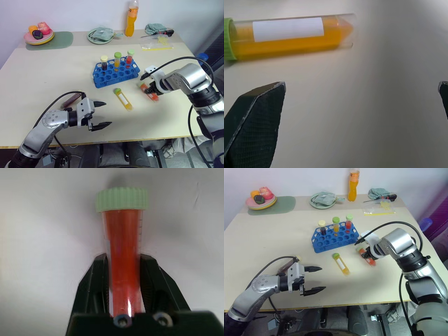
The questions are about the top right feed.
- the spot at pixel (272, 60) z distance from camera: 20.0 cm
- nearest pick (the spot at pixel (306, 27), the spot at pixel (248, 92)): The spot at pixel (248, 92)
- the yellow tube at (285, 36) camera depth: 18.5 cm
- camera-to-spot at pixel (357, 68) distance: 19.7 cm
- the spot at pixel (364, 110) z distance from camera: 17.0 cm
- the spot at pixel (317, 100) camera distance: 17.6 cm
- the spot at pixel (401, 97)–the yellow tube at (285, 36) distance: 10.7 cm
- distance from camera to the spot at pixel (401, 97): 17.9 cm
